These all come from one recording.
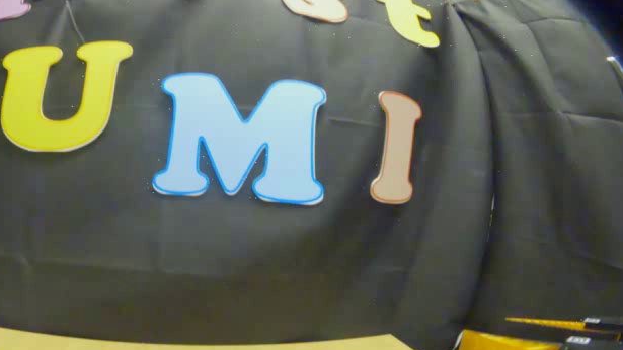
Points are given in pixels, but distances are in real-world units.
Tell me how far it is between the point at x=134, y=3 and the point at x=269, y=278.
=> My estimate is 0.769 m.
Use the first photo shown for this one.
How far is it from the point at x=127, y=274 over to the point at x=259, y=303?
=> Best guess: 0.287 m.
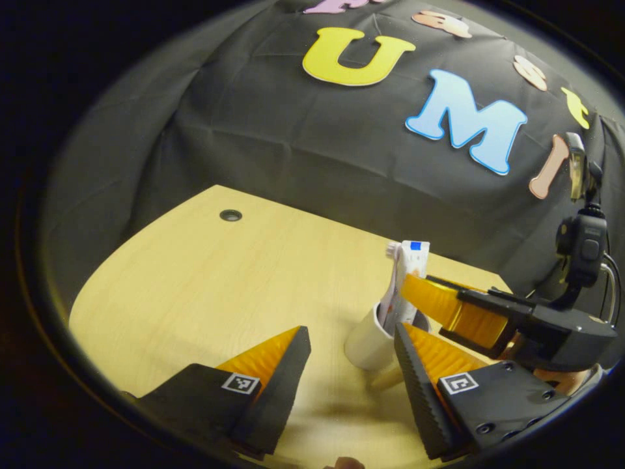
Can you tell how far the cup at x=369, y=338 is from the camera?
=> The depth is 0.216 m.
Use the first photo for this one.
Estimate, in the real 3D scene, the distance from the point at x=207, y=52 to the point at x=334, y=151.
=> They're about 0.360 m apart.
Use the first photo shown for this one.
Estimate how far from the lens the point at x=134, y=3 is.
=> 0.578 m from the camera.
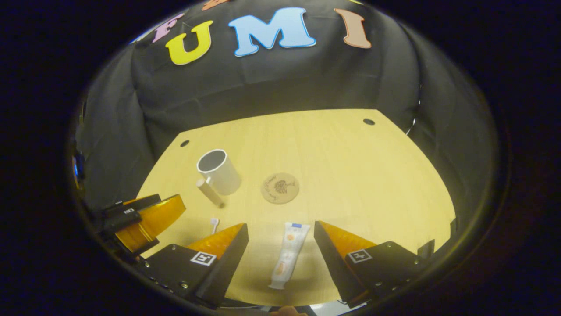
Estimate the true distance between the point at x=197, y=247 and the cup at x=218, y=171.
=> Best guess: 0.219 m.
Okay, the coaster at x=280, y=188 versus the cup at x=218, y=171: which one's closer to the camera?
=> the cup
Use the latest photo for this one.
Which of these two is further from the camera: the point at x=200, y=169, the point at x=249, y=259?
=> The point at x=200, y=169 is the farther one.
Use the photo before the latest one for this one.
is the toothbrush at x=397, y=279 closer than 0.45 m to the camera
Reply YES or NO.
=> YES
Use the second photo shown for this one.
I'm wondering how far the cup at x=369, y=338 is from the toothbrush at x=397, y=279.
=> approx 0.093 m
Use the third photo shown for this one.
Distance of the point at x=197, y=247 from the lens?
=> It's roughly 0.078 m from the lens.
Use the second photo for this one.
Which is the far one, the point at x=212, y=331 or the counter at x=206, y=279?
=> The counter at x=206, y=279 lies farther out.
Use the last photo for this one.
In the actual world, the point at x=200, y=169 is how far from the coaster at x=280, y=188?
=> Straight line: 0.202 m.
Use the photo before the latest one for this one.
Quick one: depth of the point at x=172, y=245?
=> About 0.363 m from the camera.
